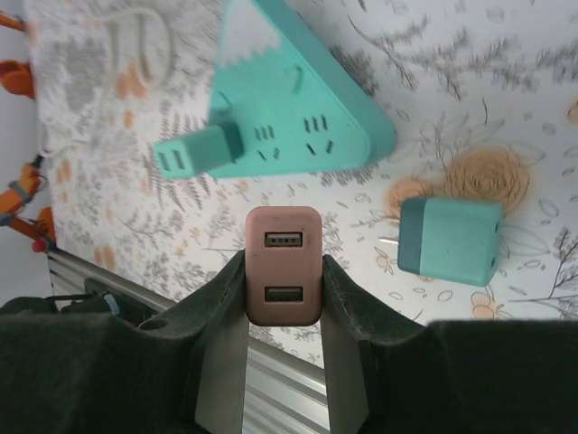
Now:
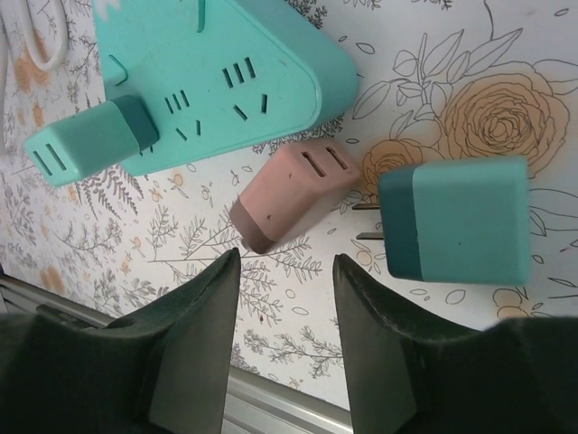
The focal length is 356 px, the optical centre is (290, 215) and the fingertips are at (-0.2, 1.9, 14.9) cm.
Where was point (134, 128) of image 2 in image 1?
[231, 146]
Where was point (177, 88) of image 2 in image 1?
[266, 124]
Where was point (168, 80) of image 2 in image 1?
[261, 117]
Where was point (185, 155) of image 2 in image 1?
[261, 171]
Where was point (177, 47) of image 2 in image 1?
[274, 96]
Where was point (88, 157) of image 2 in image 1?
[200, 163]
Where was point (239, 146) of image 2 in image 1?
[304, 171]
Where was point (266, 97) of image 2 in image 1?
[332, 143]
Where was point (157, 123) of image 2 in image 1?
[244, 144]
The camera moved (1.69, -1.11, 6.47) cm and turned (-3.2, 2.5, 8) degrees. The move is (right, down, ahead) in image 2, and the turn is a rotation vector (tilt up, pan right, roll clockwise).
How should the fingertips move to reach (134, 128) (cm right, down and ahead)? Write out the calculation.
Same point in image 1: (231, 146)
Lens distortion: small
Corrected for the turn = (231, 146) rotated by (3.2, -2.5, -8) degrees = (203, 135)
Disparity in x = 203 - 134 = 69 px
Pixels from centre = 203 - 290 = -87 px
Depth = (focal length * move right - pixels from centre * move ahead) / disparity = (356 * 1.69 - (-87) * 6.47) / 69 = (601.64 - (-562.89)) / 69 = 1164.53 / 69 = 16.9 cm
Right of the camera = (x - centre x) * depth / focal length = (134 - 290) * 16.9 / 356 = -7.4 cm
Down from the camera = (y - centre y) * depth / focal length = (128 - 215) * 16.9 / 356 = -4.1 cm
Offset = (right, down, depth) - fingertips = (-7.4, -4.1, 16.9) - (-0.2, 1.9, 14.9) = (-7.2, -6.0, 2.0) cm
Would the fingertips close on that exact spot? no
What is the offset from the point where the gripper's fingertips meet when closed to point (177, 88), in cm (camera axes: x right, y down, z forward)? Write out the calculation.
Same point in image 1: (266, 124)
Lens distortion: small
Corrected for the turn = (266, 124) rotated by (3.2, -2.5, -8) degrees = (236, 108)
Disparity in x = 236 - 177 = 59 px
Pixels from centre = 236 - 290 = -54 px
Depth = (focal length * move right - pixels from centre * move ahead) / disparity = (356 * 1.69 - (-54) * 6.47) / 59 = (601.64 - (-349.38)) / 59 = 951.02 / 59 = 16.1 cm
Right of the camera = (x - centre x) * depth / focal length = (177 - 290) * 16.1 / 356 = -5.1 cm
Down from the camera = (y - centre y) * depth / focal length = (88 - 215) * 16.1 / 356 = -5.7 cm
Offset = (right, down, depth) - fingertips = (-5.1, -5.7, 16.1) - (-0.2, 1.9, 14.9) = (-4.9, -7.6, 1.2) cm
Would the fingertips close on that exact spot? no
